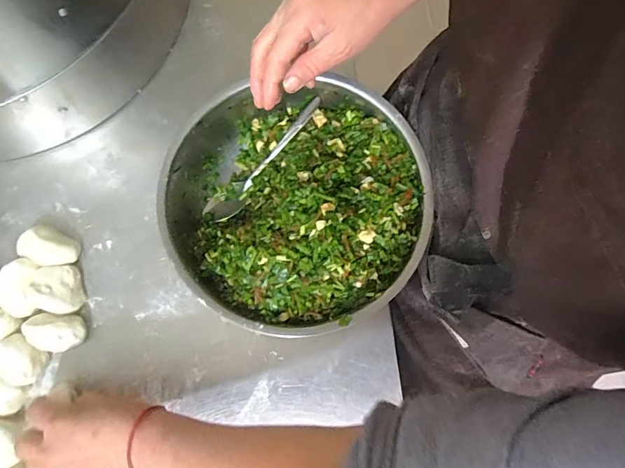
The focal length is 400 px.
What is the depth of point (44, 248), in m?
0.42
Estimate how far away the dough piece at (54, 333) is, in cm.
41.5
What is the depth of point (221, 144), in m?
0.36
